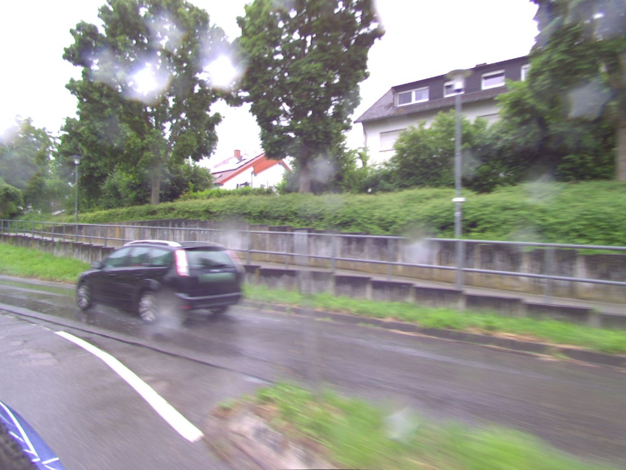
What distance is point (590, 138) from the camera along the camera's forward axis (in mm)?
12860

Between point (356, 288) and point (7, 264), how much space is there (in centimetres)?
1886

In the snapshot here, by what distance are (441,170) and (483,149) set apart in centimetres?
175

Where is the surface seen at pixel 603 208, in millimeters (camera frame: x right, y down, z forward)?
(6035, -539, 7880)

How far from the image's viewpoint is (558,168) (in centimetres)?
1372

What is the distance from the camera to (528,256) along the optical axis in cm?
825

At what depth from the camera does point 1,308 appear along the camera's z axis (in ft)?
28.9

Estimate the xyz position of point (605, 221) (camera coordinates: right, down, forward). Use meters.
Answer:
(5.92, -0.26, 7.68)

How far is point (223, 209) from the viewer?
602 inches

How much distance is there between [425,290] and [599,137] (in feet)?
34.4

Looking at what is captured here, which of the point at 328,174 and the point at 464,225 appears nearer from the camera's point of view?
the point at 464,225

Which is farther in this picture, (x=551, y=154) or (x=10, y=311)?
(x=551, y=154)

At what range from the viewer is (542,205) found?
28.6 feet

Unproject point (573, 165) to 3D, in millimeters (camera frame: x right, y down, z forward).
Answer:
(9023, -2340, 13157)

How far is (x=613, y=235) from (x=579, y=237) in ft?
2.14

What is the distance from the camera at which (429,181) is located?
53.0 feet

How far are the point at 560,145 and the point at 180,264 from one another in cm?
1335

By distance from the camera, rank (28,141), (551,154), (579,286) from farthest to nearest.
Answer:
(28,141), (551,154), (579,286)

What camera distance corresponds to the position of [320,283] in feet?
29.9

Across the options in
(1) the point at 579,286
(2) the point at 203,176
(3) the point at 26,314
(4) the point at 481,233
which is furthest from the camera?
(2) the point at 203,176

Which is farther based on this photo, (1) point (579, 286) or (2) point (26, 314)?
(2) point (26, 314)

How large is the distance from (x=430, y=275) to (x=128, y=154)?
51.8 ft

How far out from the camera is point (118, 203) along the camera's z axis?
1139 inches
